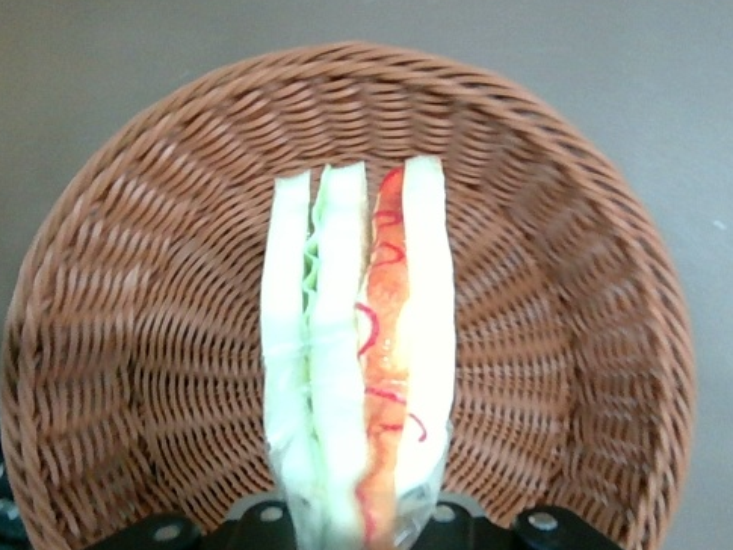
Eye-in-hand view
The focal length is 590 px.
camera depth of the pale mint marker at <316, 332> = no pale mint marker in view
range to the sandwich at <358, 378> = 12 cm
the reddish-brown wicker basket at <144, 361> depth value = 29 cm
point <405, 348>–point <390, 487> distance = 3 cm
